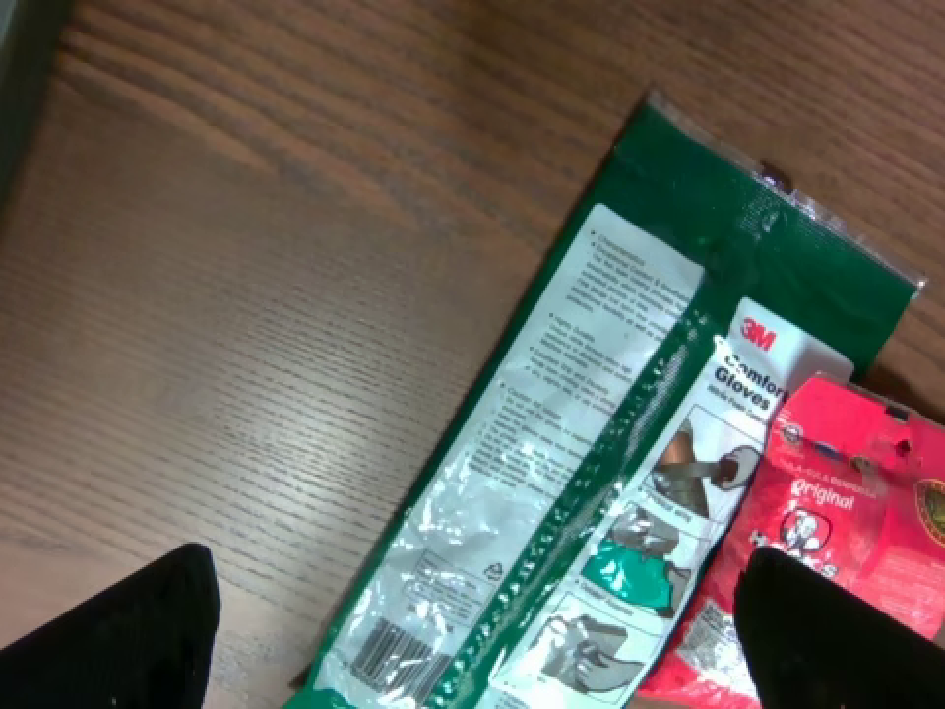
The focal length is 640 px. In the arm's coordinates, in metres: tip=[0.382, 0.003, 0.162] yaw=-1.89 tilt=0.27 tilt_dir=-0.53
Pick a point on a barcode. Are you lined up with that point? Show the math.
Barcode: pixel (396, 666)
Spot straight below the gripper: (446, 358)
Offset right in the image ≈ -0.022 m
Offset up in the image ≈ -0.136 m
Image right, in the arm's axes = (cos(yaw), sin(yaw)) = (cos(-1.89), sin(-1.89)) = (-0.314, -0.949)
Image up, in the arm's axes = (-sin(yaw), cos(yaw)) = (0.949, -0.314)
Move = offset right * image right + offset up * image up = -0.022 * (-0.314, -0.949) + (-0.136) * (0.949, -0.314) = (-0.122, 0.064) m
New position = tip + move = (0.382, 0.003) + (-0.122, 0.064) = (0.260, 0.067) m
Length of the move = sqrt((-0.122)^2 + 0.064^2) = 0.138 m
Lined up (within 0.02 m)? 0.138 >= 0.02, so no
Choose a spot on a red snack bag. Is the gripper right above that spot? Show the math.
Red snack bag: pixel (882, 495)
Spot straight below the gripper: (446, 358)
Offset right in the image ≈ 0.171 m
Offset up in the image ≈ -0.049 m
Image right, in the arm's axes = (cos(yaw), sin(yaw)) = (cos(-1.89), sin(-1.89)) = (-0.314, -0.949)
Image up, in the arm's axes = (-sin(yaw), cos(yaw)) = (0.949, -0.314)
Move = offset right * image right + offset up * image up = 0.171 * (-0.314, -0.949) + (-0.049) * (0.949, -0.314) = (-0.100, -0.147) m
New position = tip + move = (0.382, 0.003) + (-0.100, -0.147) = (0.282, -0.144) m
Length of the move = sqrt((-0.100)^2 + (-0.147)^2) = 0.178 m
Lined up (within 0.02 m)? 0.178 >= 0.02, so no
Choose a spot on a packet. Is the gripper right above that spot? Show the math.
Packet: pixel (707, 296)
Spot straight below the gripper: (446, 358)
Offset right in the image ≈ 0.102 m
Offset up in the image ≈ 0.027 m
Image right, in the arm's axes = (cos(yaw), sin(yaw)) = (cos(-1.89), sin(-1.89)) = (-0.314, -0.949)
Image up, in the arm's axes = (-sin(yaw), cos(yaw)) = (0.949, -0.314)
Move = offset right * image right + offset up * image up = 0.102 * (-0.314, -0.949) + 0.027 * (0.949, -0.314) = (-0.006, -0.105) m
New position = tip + move = (0.382, 0.003) + (-0.006, -0.105) = (0.376, -0.102) m
Length of the move = sqrt((-0.006)^2 + (-0.105)^2) = 0.105 m
Lined up (within 0.02 m)? 0.105 >= 0.02, so no
